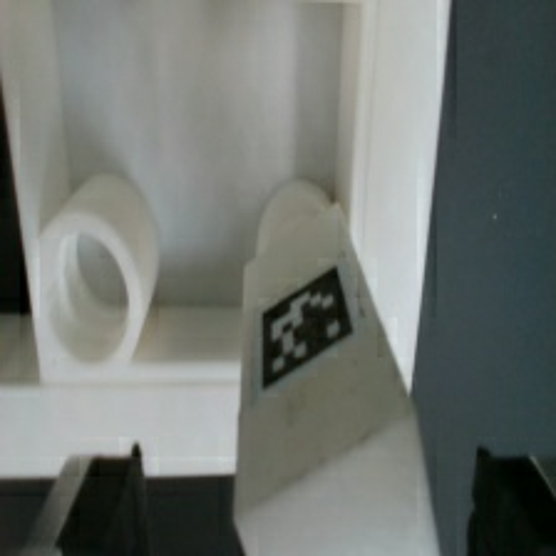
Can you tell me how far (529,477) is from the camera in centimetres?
7.3

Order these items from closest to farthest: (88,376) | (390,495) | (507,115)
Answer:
(390,495), (88,376), (507,115)

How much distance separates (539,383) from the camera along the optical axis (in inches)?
6.81

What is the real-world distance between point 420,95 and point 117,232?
0.304 feet

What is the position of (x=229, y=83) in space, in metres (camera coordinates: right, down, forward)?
(-0.018, -0.037, 0.135)

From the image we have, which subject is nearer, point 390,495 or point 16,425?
point 390,495

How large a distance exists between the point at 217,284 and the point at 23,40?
0.07 meters

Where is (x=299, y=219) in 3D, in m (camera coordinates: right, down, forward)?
(0.006, -0.010, 0.131)

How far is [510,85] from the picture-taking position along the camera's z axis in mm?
144

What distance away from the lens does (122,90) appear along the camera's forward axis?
0.13 meters

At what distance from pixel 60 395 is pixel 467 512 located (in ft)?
0.57

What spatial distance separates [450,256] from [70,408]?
14.2 centimetres

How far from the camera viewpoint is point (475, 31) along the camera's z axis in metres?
0.14

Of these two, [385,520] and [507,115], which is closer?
[385,520]

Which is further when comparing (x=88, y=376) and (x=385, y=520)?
(x=88, y=376)

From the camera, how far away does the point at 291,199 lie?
0.14 metres

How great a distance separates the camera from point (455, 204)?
0.15 m

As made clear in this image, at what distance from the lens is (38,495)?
168 mm

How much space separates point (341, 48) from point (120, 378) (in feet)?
0.31

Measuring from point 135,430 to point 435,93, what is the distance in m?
0.11

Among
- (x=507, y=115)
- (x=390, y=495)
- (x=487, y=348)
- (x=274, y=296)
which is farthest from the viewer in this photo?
(x=487, y=348)

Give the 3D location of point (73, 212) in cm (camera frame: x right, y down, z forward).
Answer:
(-6.4, -1.1, 12.1)

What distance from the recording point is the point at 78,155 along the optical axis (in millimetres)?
136
